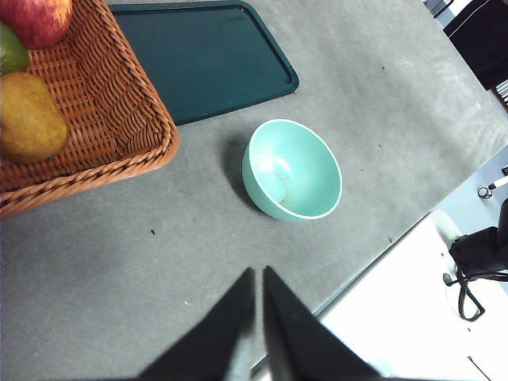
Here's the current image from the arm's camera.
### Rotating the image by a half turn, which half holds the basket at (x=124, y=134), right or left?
right

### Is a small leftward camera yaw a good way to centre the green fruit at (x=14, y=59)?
yes

